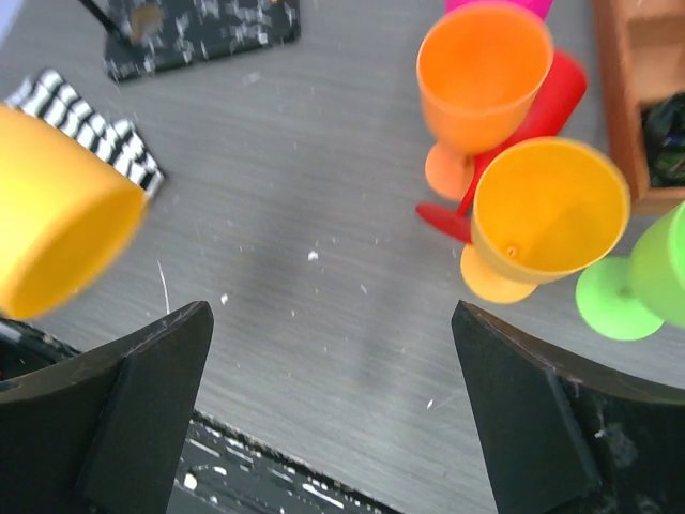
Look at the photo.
depth of point (x=135, y=470) (mm) = 95
distance between point (x=353, y=243) and point (x=117, y=312) (mm) = 280
nearer item, point (x=117, y=312) vs point (x=661, y=185) = point (x=661, y=185)
point (x=618, y=107) camera range (mm) = 381
point (x=350, y=223) distance to camera (mm) = 439
point (x=618, y=107) / point (x=615, y=429) distance (mm) = 419
depth at point (x=615, y=429) (mm) = 64
sensor-to-point (x=353, y=243) distance (mm) = 433
